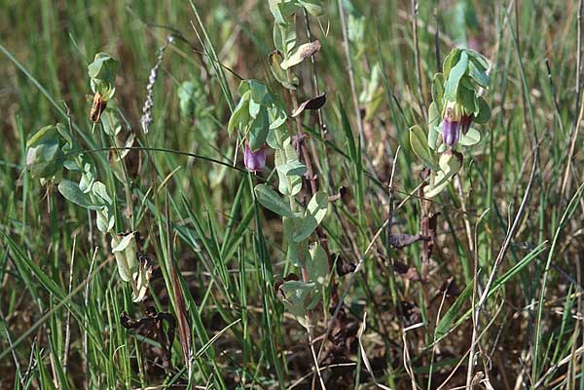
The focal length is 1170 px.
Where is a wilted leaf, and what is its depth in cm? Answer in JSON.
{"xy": [301, 54], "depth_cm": 48.8}
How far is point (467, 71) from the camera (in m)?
0.466
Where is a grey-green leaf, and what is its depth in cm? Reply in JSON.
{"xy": [312, 215], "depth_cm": 49.0}
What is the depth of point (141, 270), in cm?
49.2
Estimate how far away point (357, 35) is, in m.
0.633
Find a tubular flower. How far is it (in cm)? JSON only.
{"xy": [452, 124], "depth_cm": 47.2}
